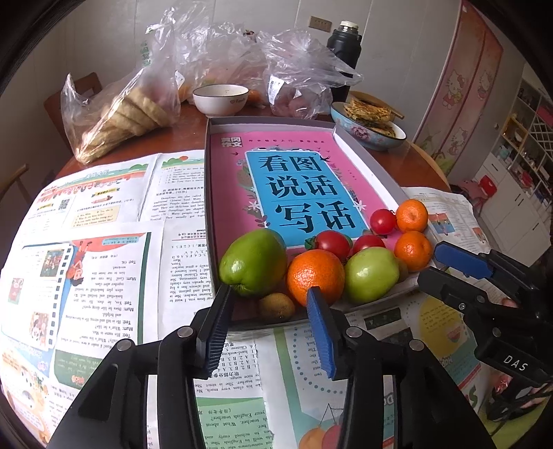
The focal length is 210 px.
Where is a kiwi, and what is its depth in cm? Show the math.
Position in the image: (277, 306)
Endpoints: (257, 311), (295, 304)
Size in pixels = √((295 - 257)² + (311 - 304)²) = 39 px
True size ≈ 2.5 cm
Distance from the camera = focal length · true size / size in pixels = 210 · 2.5 / 39 = 13.5 cm
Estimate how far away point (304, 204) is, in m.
0.23
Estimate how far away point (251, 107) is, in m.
0.43
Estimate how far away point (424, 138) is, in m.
1.31
